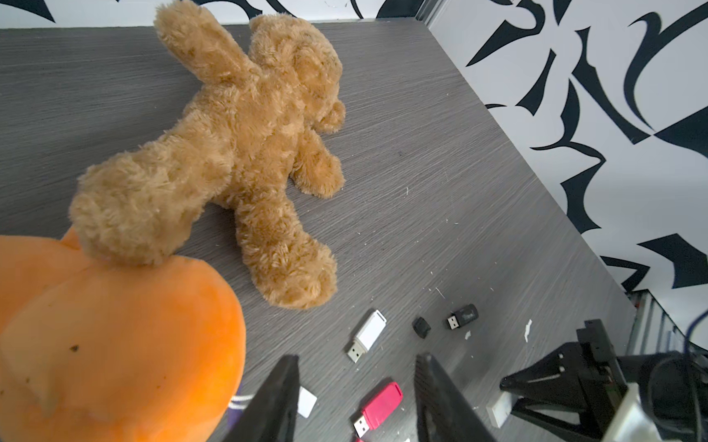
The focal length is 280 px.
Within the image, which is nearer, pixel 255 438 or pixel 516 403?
pixel 255 438

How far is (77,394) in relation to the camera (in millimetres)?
128

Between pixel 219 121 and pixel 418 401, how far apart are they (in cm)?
21.8

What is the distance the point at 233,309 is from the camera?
7.37 inches

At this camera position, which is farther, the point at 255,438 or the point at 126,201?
the point at 126,201

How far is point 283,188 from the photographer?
10.45 inches

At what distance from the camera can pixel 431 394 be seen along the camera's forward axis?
7.8cm

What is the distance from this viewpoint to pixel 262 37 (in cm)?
28.0

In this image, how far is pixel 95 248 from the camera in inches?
5.81

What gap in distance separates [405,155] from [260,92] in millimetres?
251

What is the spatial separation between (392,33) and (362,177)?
37.3 centimetres

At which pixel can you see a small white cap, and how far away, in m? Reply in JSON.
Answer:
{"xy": [307, 401], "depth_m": 0.243}

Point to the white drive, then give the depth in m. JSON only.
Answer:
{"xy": [367, 335], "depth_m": 0.287}

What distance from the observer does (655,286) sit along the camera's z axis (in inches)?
21.74

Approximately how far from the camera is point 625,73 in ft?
1.56

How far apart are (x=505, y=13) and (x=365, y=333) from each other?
659 millimetres

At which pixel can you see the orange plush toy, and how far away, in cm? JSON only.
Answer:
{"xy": [90, 341], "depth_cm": 13.5}

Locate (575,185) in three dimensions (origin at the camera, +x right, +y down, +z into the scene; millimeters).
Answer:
(470, -70, 587)

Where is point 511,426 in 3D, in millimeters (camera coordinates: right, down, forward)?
(182, 224, 326)

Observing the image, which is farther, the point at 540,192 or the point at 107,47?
the point at 540,192
